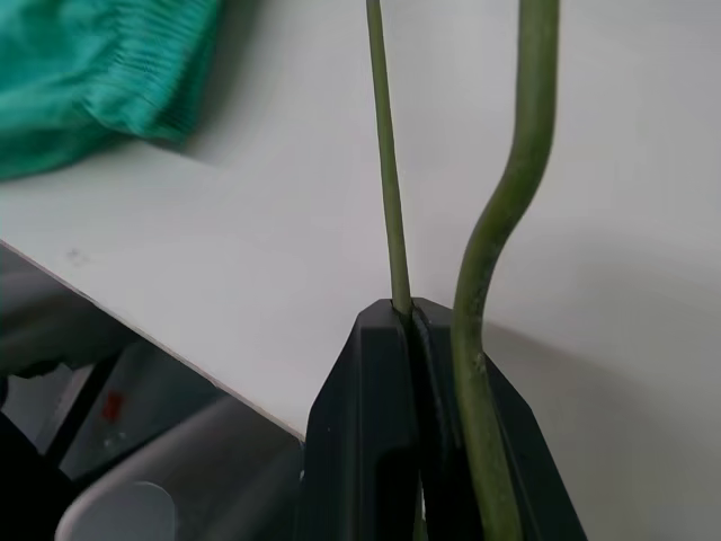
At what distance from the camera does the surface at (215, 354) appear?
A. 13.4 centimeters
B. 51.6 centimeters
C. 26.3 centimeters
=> A
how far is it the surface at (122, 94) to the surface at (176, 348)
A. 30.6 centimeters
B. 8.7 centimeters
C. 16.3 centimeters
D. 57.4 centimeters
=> B
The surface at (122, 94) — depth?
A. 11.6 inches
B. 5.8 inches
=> B
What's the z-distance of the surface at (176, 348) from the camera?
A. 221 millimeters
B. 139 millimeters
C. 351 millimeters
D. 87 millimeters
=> B
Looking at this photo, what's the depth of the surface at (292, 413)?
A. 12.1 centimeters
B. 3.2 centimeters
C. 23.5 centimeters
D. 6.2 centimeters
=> A
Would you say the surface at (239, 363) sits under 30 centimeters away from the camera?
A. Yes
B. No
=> A
